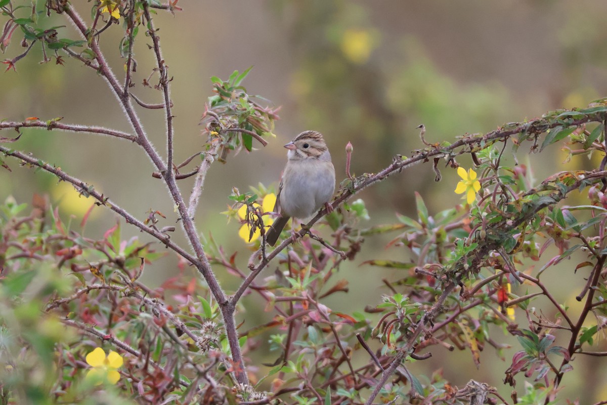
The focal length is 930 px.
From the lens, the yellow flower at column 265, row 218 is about 81.3 cm away.
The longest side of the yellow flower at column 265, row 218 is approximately 4.7 cm.
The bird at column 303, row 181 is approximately 5.6 cm in width.
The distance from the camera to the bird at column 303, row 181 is 97.0 cm.
